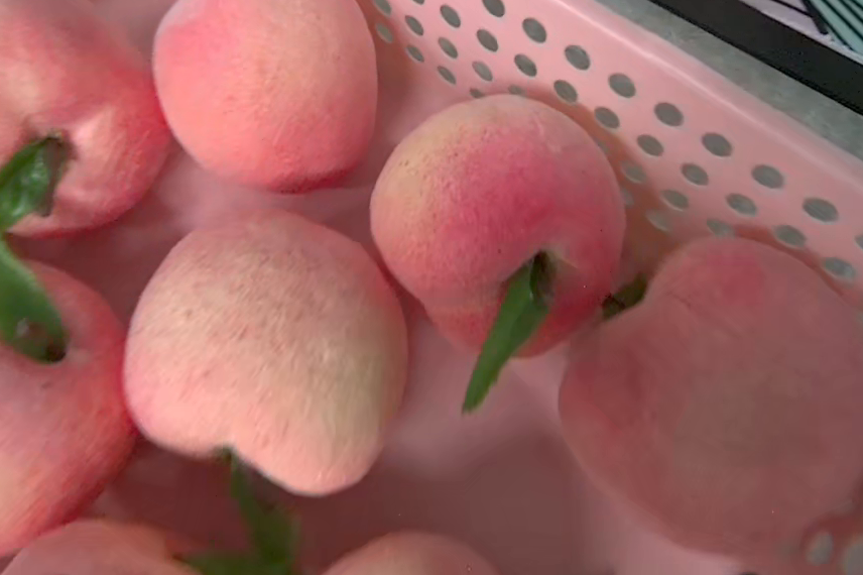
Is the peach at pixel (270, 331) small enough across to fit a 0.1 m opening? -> Yes.
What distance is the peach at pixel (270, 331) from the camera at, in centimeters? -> 17.3
